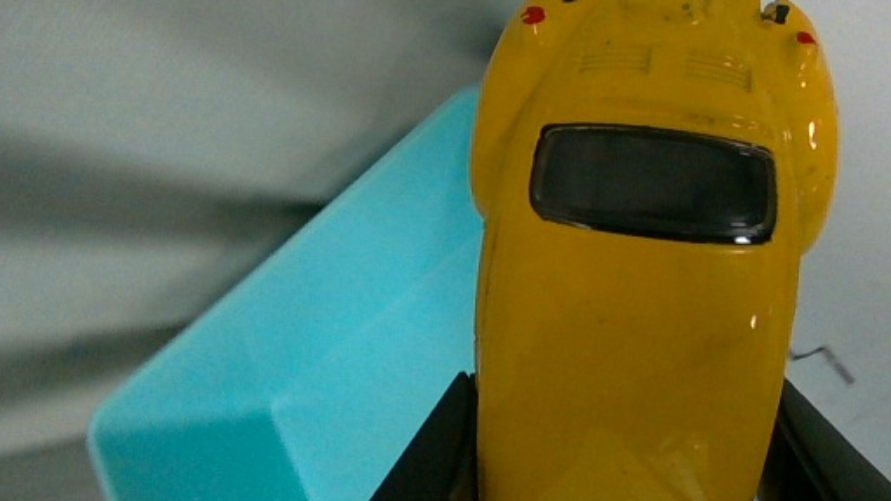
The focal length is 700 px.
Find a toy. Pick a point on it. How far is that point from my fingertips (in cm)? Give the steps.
Where the fingertips would meet: pixel (601, 379), depth ≈ 10.2 cm
Toy: pixel (655, 143), depth ≈ 7.3 cm
Ahead = object depth - fingertip depth = 7.3 - 10.2 = -2.9 cm
Right of the fingertips ≈ 0.3 cm
Down from the fingertips ≈ -3.1 cm
Straight-line distance = √(ahead² + right² + down²) = √((-2.9)² + 0.3² + (-3.1)²) = 4.3 cm
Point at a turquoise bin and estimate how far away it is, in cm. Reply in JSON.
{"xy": [253, 439], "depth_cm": 36.8}
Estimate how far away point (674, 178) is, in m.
0.07
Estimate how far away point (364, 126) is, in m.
0.28
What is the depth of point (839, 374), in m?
0.29
